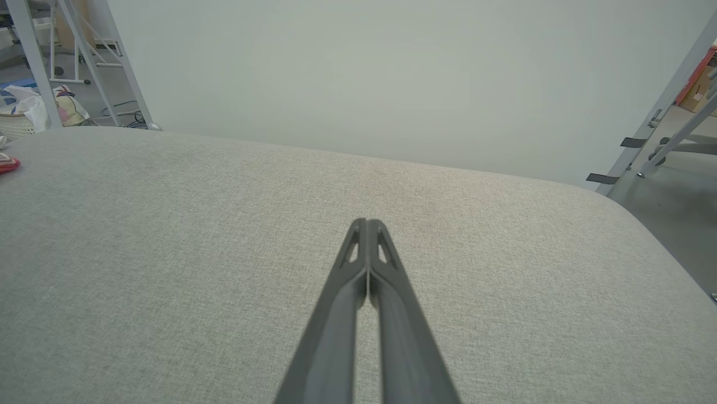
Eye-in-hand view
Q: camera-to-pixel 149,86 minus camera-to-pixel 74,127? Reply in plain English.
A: Along the depth axis, pixel 149,86 lies beyond pixel 74,127 by 19.3cm.
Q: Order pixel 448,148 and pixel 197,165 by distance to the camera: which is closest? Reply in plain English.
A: From the camera's viewpoint, the closer of pixel 448,148 and pixel 197,165 is pixel 197,165.
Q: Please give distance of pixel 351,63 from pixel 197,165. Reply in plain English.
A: Between pixel 351,63 and pixel 197,165, the distance is 36.4cm.
